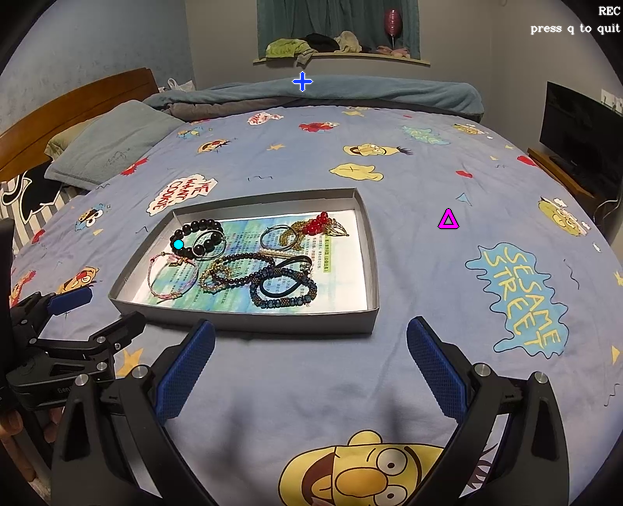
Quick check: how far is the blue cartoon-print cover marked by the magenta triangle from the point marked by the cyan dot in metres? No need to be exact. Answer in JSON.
{"answer_m": 0.38}
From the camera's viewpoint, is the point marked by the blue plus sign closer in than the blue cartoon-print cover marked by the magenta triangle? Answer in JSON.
{"answer": false}
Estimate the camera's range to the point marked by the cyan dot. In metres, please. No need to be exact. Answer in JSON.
{"answer_m": 0.31}
